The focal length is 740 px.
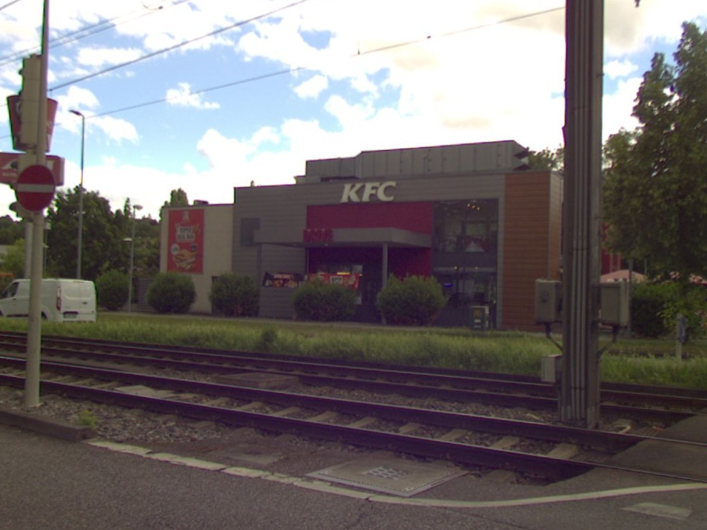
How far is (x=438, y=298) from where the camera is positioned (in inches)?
1259

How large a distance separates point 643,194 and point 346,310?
54.9 ft

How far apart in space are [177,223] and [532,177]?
2309cm

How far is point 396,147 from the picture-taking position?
42666mm

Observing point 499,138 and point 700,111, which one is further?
point 499,138

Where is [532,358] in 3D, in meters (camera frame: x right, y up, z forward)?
(3.04, -1.55, 12.70)

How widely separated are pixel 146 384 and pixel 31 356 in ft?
19.3

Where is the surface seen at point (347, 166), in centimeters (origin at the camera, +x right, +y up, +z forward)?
(-41, 573, 4427)

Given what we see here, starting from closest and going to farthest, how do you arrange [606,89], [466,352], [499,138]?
1. [606,89]
2. [466,352]
3. [499,138]

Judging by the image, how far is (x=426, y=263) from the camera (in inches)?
1569

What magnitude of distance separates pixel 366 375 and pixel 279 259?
108ft

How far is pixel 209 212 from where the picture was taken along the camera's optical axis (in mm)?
46764

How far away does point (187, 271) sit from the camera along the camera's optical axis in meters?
47.4

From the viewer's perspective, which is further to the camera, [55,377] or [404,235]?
[404,235]

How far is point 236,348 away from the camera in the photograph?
16415mm

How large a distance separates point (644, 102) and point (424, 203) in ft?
60.4

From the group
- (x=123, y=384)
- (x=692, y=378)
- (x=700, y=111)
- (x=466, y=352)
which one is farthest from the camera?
(x=700, y=111)

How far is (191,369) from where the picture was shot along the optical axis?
507 inches

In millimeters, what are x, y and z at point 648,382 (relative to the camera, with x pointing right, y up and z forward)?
(4399, -1719, 11232)

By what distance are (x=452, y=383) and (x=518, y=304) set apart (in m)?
26.1

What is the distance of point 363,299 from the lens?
133 ft

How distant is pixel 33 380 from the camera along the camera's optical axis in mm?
10558

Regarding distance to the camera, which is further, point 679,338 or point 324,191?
point 324,191
